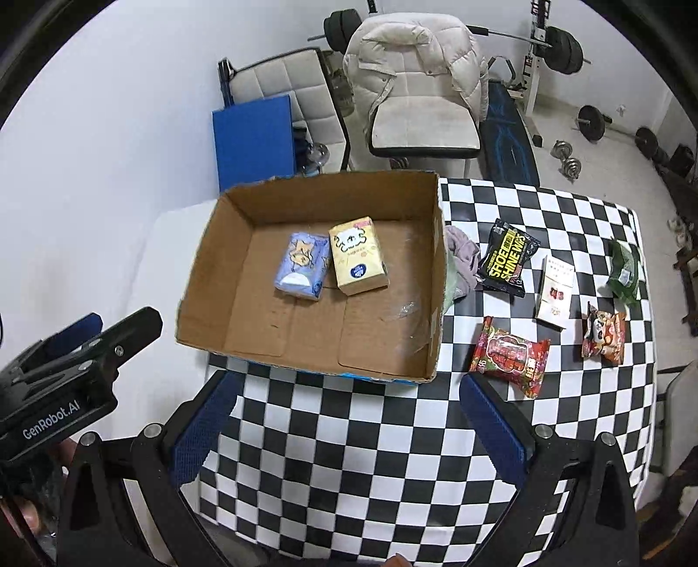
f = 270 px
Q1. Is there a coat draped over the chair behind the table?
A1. Yes, a pale one.

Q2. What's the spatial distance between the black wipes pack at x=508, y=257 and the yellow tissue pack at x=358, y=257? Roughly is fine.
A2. Approx. 219 mm

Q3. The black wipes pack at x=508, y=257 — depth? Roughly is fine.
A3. Approx. 332 mm

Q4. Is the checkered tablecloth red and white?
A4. No, the checkered tablecloth is black and white.

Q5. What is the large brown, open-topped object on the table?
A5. It is a cardboard box.

